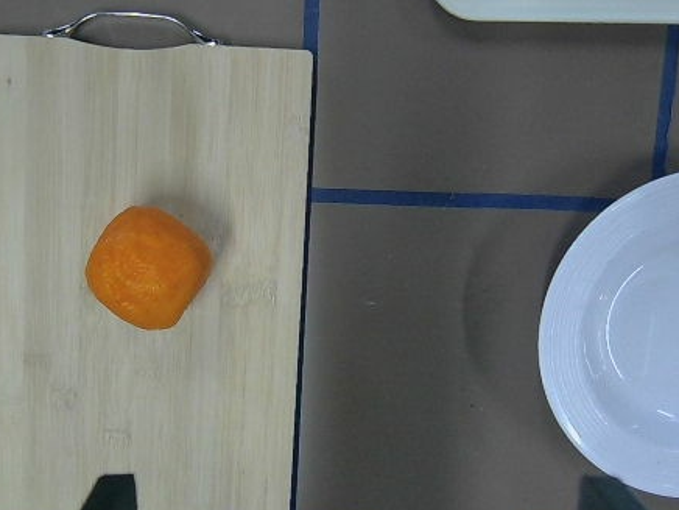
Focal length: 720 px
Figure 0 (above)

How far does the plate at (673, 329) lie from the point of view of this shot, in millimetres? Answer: 520 millimetres.
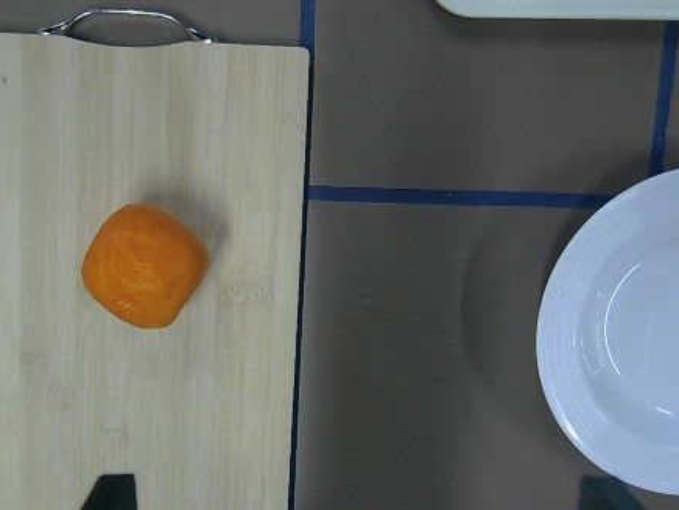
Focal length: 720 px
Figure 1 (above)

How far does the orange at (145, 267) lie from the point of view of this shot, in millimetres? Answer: 420 millimetres.
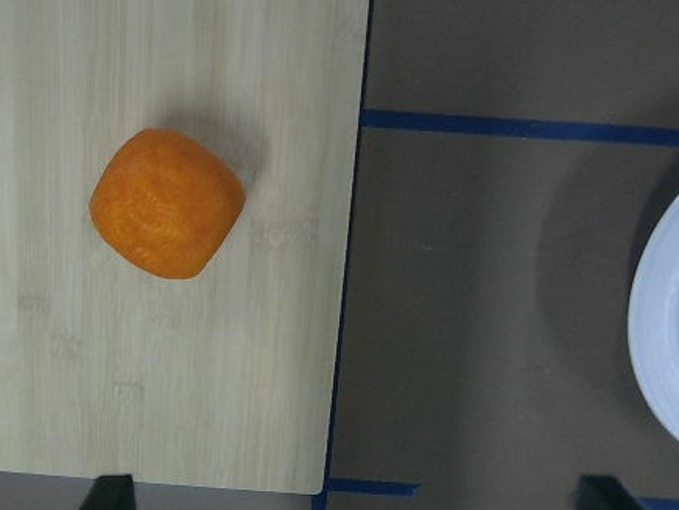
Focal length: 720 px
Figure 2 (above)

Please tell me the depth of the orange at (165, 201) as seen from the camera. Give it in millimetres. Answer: 309 millimetres.
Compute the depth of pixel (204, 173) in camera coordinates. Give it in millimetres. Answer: 309 millimetres.
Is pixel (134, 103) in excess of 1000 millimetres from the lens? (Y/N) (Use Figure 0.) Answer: N.
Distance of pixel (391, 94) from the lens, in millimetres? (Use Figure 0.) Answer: 486 millimetres.
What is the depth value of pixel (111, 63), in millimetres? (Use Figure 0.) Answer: 465 millimetres.
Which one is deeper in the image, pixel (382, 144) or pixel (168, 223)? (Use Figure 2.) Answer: Pixel (382, 144).
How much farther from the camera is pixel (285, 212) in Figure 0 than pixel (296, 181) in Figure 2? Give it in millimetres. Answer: 117 millimetres.
